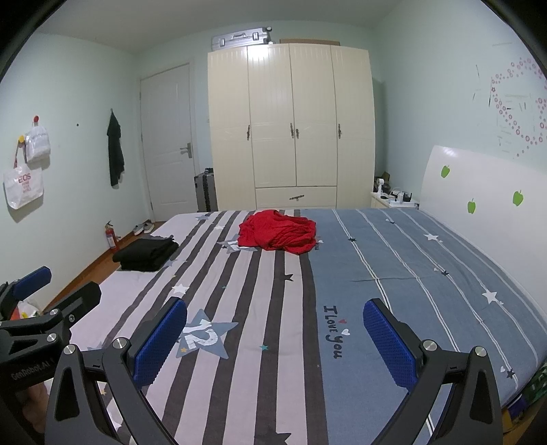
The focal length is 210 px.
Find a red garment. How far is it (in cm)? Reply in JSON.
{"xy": [268, 229], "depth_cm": 97.3}
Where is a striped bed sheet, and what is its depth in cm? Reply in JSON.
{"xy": [276, 359], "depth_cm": 44.2}
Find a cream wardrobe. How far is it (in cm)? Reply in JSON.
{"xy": [291, 112], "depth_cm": 162.3}
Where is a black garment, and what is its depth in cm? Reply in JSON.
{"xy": [115, 131], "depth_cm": 171.4}
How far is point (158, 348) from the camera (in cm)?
7.6
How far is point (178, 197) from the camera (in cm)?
255.0
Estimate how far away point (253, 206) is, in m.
2.013
